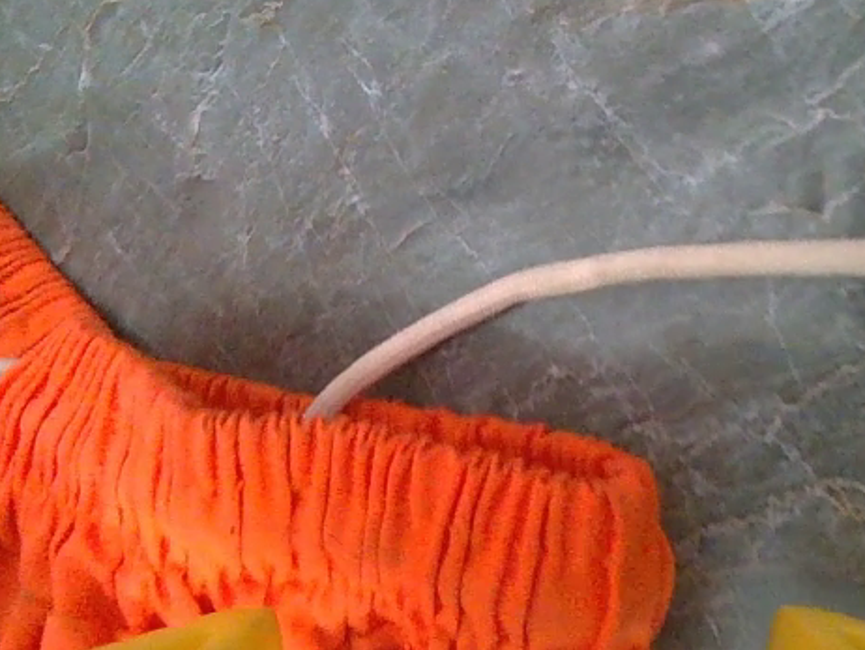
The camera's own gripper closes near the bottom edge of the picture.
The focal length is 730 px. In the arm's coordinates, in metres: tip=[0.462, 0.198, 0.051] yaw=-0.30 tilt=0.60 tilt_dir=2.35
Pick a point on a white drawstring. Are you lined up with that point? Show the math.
White drawstring: at (628, 270)
Where the gripper would land, going straight down: (555, 614)
Offset right in the picture ≈ 0.001 m
Offset up in the picture ≈ 0.046 m
Picture right, in the arm's axes = (cos(yaw), sin(yaw)) = (cos(-0.30), sin(-0.30)) = (0.955, -0.296)
Picture up, in the arm's axes = (-sin(yaw), cos(yaw)) = (0.296, 0.955)
Move = offset right * picture right + offset up * picture up = 0.001 * (0.955, -0.296) + 0.046 * (0.296, 0.955) = (0.015, 0.044) m
Goal = tip + move = (0.462, 0.198) + (0.015, 0.044) = (0.477, 0.242) m
Distance to move = sqrt(0.015^2 + 0.044^2) = 0.046 m
Lined up (within 0.02 m)? 0.046 >= 0.02, so no
